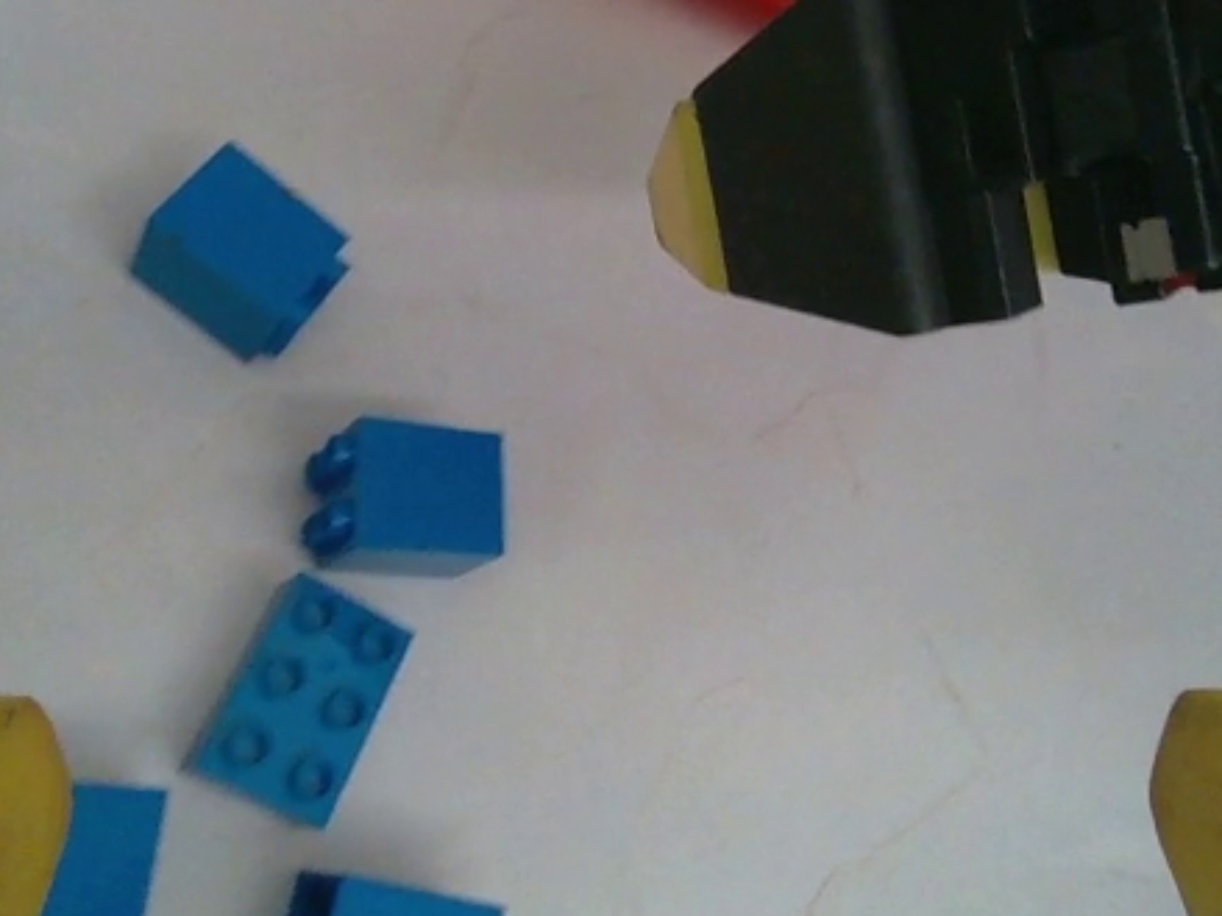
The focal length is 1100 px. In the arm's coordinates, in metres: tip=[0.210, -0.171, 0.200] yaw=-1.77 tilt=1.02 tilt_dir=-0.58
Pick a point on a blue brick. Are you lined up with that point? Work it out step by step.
Blue brick: pixel (288, 733)
Spot straight below the gripper: (163, 835)
Offset right in the picture ≈ 0.018 m
Offset up in the picture ≈ 0.020 m
Picture right, in the arm's axes = (cos(yaw), sin(yaw)) = (cos(-1.77), sin(-1.77)) = (-0.198, -0.980)
Picture up, in the arm's axes = (-sin(yaw), cos(yaw)) = (0.980, -0.198)
Move = offset right × picture right + offset up × picture up = 0.018 × (-0.198, -0.980) + 0.020 × (0.980, -0.198) = (0.016, -0.022) m
Goal = tip + move = (0.210, -0.171) + (0.016, -0.022) = (0.226, -0.193) m
Distance to move = √(0.016² + (-0.022)²) = 0.027 m
Lined up (within 0.02 m)? 0.027 ≥ 0.02, so no
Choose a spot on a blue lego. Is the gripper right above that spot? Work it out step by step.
Blue lego: pixel (232, 249)
Spot straight below the gripper: (163, 835)
Offset right in the picture ≈ -0.012 m (as if seen from straight overhead; perspective puts the point's pixel right of the landing spot)
Offset up in the picture ≈ 0.127 m
Picture right, in the arm's axes = (cos(yaw), sin(yaw)) = (cos(-1.77), sin(-1.77)) = (-0.198, -0.980)
Picture up, in the arm's axes = (-sin(yaw), cos(yaw)) = (0.980, -0.198)
Move = offset right × picture right + offset up × picture up = -0.012 × (-0.198, -0.980) + 0.127 × (0.980, -0.198) = (0.127, -0.013) m
Goal = tip + move = (0.210, -0.171) + (0.127, -0.013) = (0.337, -0.184) m
Distance to move = √(0.127² + (-0.013)²) = 0.128 m
Lined up (within 0.02 m)? 0.128 ≥ 0.02, so no
